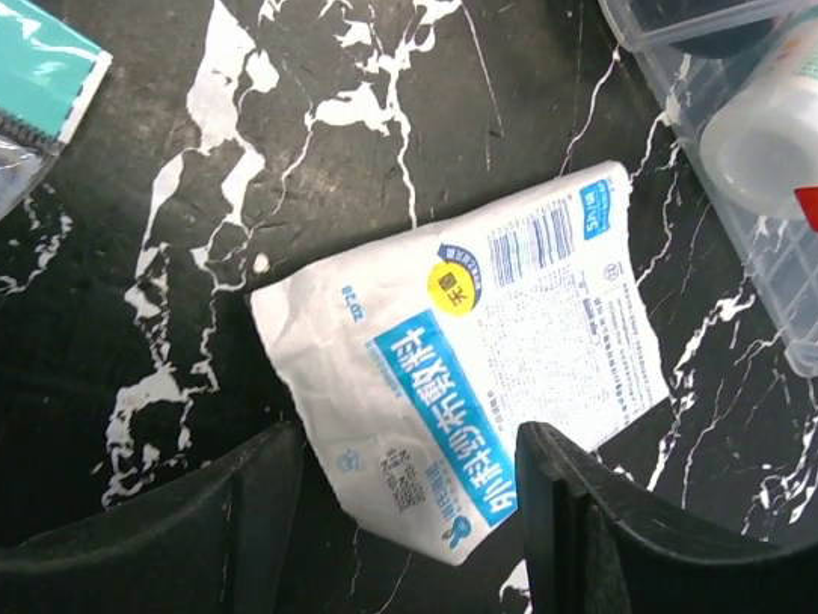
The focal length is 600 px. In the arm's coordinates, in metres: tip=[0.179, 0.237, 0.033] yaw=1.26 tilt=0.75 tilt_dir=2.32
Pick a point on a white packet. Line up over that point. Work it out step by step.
White packet: at (417, 344)
Spot straight below the gripper: (402, 428)
Error right in the image: about 0.003 m
Error up in the image: about 0.022 m
Image right, in the arm's axes = (cos(yaw), sin(yaw)) = (cos(1.26), sin(1.26)) = (0.306, 0.952)
Image up, in the arm's axes = (-sin(yaw), cos(yaw)) = (-0.952, 0.306)
Move = error right * image right + error up * image up = 0.003 * (0.306, 0.952) + 0.022 * (-0.952, 0.306) = (-0.020, 0.010) m
Target = tip + move = (0.179, 0.237) + (-0.020, 0.010) = (0.159, 0.247) m
Distance to move = sqrt((-0.020)^2 + 0.010^2) = 0.022 m
Lined up before moving (within 0.02 m)? 0.022 >= 0.02, so no
